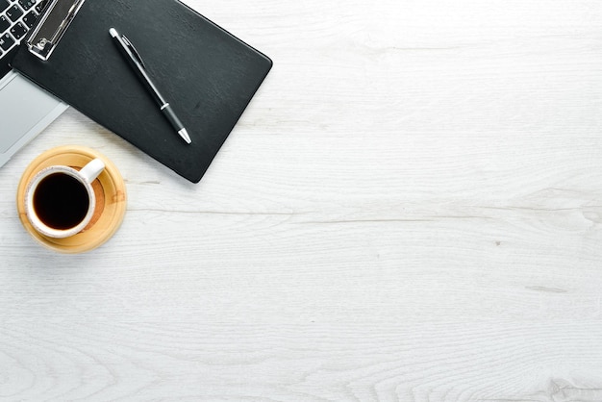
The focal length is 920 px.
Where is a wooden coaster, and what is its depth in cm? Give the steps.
Pixel: (102, 191)
Opposite edges: (50, 149), (105, 241)
Apparent span = √((105 − 50)² + (241 − 149)²) = 107 px
Actual span ≈ 10.8 cm
Depth = focal length × actual span / apparent span = 920 × 10.8 / 107 = 92.9 cm
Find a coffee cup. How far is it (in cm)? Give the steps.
Pixel: (62, 199)
Opposite edges: (34, 228), (100, 160)
Apparent span = √((100 − 34)² + (228 − 160)²) = 95 px
Actual span ≈ 9.3 cm
Depth = focal length × actual span / apparent span = 920 × 9.3 / 95 = 90.1 cm
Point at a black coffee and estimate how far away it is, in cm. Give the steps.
Pixel: (61, 201)
Opposite edges: (45, 177), (76, 225)
Apparent span = √((76 − 45)² + (225 − 177)²) = 57 px
Actual span ≈ 5.6 cm
Depth = focal length × actual span / apparent span = 920 × 5.6 / 57 = 90.4 cm
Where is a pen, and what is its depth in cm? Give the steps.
Pixel: (148, 82)
Opposite edges: (112, 28), (189, 142)
Apparent span = √((189 − 112)² + (142 − 28)²) = 138 px
Actual span ≈ 13.9 cm
Depth = focal length × actual span / apparent span = 920 × 13.9 / 138 = 92.7 cm
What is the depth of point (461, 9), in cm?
98.4
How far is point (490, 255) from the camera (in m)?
0.999
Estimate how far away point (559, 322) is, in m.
1.006
